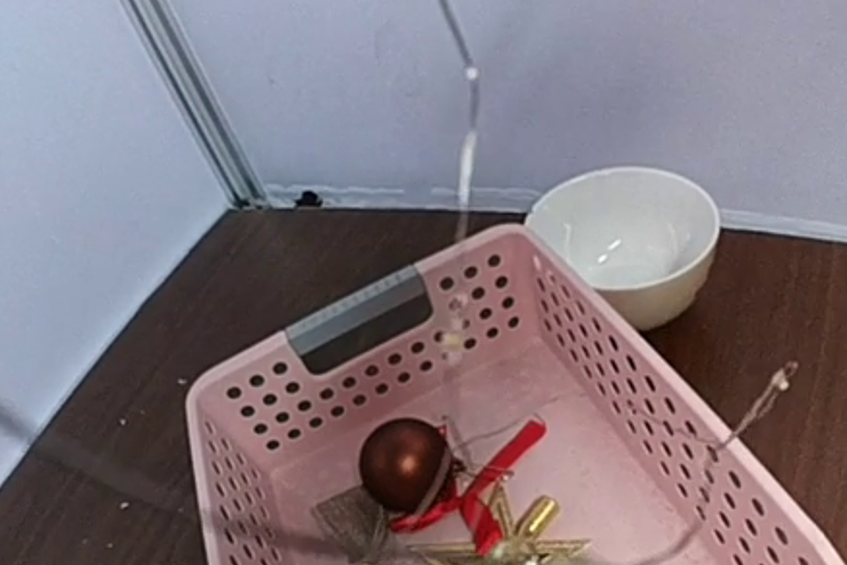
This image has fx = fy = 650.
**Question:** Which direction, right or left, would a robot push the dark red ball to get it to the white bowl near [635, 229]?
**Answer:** Right.

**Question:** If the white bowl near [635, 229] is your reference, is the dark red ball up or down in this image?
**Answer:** Down.

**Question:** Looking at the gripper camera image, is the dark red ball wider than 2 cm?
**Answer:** Yes.

